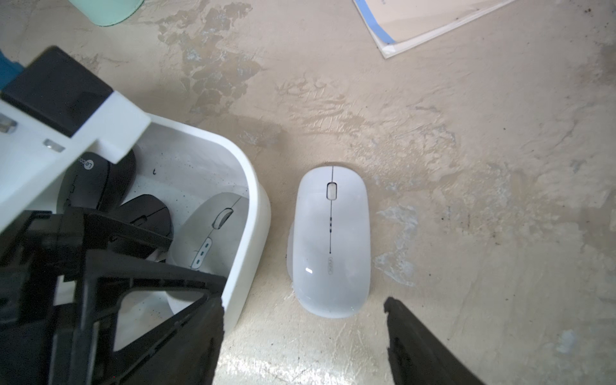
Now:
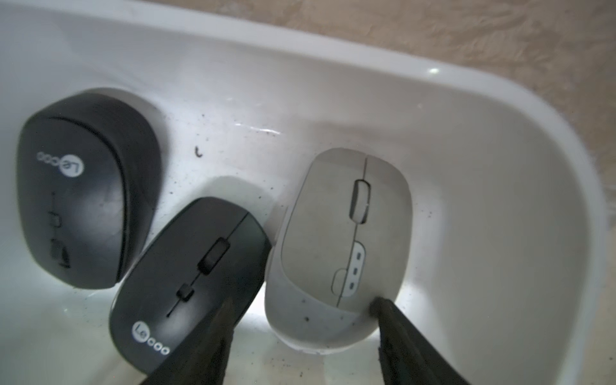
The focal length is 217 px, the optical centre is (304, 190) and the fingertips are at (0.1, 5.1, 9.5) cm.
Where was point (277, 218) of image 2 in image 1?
[184, 214]
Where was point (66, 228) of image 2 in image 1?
[74, 193]
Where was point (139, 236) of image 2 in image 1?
[107, 208]
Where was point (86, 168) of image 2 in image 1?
[94, 166]
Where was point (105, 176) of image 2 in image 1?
[100, 170]
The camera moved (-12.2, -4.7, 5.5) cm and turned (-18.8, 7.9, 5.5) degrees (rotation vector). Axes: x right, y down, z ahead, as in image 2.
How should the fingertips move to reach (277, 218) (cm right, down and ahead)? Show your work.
Same point in image 1: (184, 214)
Lens distortion: small
With the camera's turn undone = (184, 214) rotated by (18.8, -7.9, -5.5) degrees = (140, 155)
Parallax in x = 140 - 277 = -137 px
Pixels from centre = 140 - 304 = -164 px
Depth = (focal length × move right - pixels from centre × move ahead) / parallax = (217 × (-12.2) - (-164) × 5.5) / (-137) = (-2647.4 - (-902)) / (-137) = -1745.4 / (-137) = 12.7 cm
Right of the camera ≈ -1.6 cm
Down from the camera ≈ 1.5 cm
Offset = (right, down, depth) - fingertips = (-1.6, 1.5, 12.7) - (0.1, 5.1, 9.5) = (-1.7, -3.6, 3.2) cm
Between the fingers? no
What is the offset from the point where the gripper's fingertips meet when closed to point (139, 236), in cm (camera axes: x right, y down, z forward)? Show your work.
Same point in image 1: (107, 208)
Lens distortion: small
With the camera's turn undone = (107, 208) rotated by (18.8, -7.9, -5.5) degrees = (41, 157)
Parallax in x = 41 - 139 = -98 px
Pixels from centre = 41 - 304 = -263 px
Depth = (focal length × move right - pixels from centre × move ahead) / parallax = (217 × (-12.2) - (-263) × 5.5) / (-98) = (-2647.4 - (-1446.5)) / (-98) = -1200.9 / (-98) = 12.3 cm
Right of the camera ≈ -9.4 cm
Down from the camera ≈ 2.4 cm
Offset = (right, down, depth) - fingertips = (-9.4, 2.4, 12.3) - (0.1, 5.1, 9.5) = (-9.5, -2.7, 2.8) cm
Between the fingers? no
